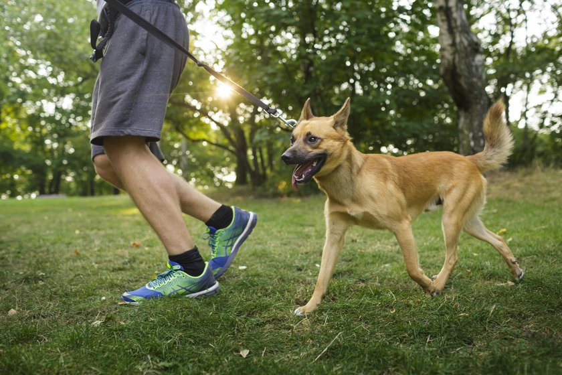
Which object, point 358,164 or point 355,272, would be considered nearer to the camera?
point 358,164

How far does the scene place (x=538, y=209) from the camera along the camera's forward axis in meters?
6.39

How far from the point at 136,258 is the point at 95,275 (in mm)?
708

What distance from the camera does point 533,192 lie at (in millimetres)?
7996

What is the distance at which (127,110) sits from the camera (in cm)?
263

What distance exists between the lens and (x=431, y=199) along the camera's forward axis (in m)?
3.38

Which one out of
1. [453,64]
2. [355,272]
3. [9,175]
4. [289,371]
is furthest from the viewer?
[9,175]

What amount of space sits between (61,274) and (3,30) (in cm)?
1288

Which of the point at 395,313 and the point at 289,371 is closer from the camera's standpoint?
the point at 289,371

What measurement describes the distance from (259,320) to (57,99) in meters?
34.2

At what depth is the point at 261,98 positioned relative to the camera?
11945 millimetres

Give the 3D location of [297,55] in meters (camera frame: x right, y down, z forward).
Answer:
(0.41, -3.31, 10.67)

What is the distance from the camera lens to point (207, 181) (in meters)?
44.3

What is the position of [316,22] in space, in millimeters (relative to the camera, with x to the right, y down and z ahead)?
(869, -4005, 10289)

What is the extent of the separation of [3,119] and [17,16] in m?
18.9

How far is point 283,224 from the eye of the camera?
688 cm

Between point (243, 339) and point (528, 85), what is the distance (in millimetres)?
13932

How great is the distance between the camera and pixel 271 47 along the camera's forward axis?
11141 mm

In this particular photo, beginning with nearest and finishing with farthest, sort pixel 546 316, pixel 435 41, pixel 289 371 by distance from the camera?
pixel 289 371 → pixel 546 316 → pixel 435 41

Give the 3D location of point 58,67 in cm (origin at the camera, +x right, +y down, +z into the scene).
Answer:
(-768, -415, 1463)

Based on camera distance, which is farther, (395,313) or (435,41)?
(435,41)

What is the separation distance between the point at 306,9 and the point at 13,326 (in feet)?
31.6

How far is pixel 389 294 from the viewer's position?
2.86 metres
